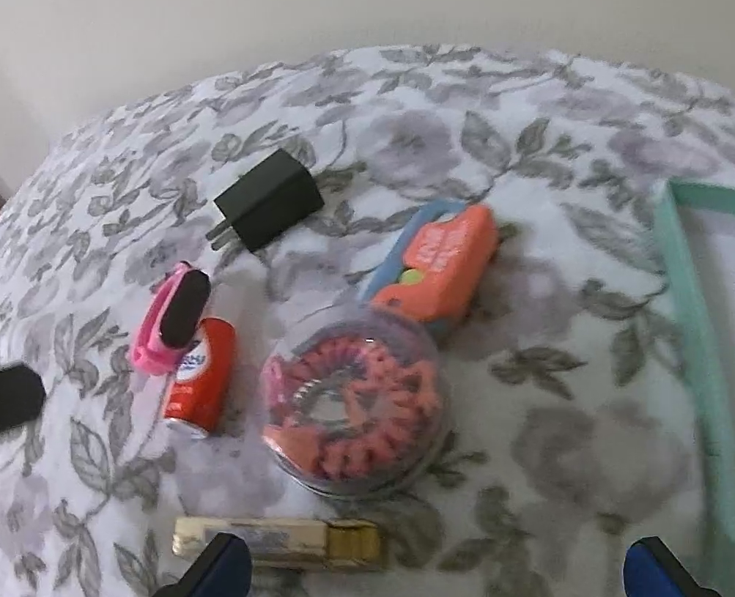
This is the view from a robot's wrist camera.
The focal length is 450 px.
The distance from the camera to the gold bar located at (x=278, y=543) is 13.5 cm.
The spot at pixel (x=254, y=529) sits 13.9 cm from the camera.
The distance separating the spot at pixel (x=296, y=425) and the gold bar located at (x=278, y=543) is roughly 4.1 cm.
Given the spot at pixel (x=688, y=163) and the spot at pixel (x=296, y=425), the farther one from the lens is the spot at pixel (x=688, y=163).
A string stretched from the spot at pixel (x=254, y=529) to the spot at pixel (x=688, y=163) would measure 30.5 cm.
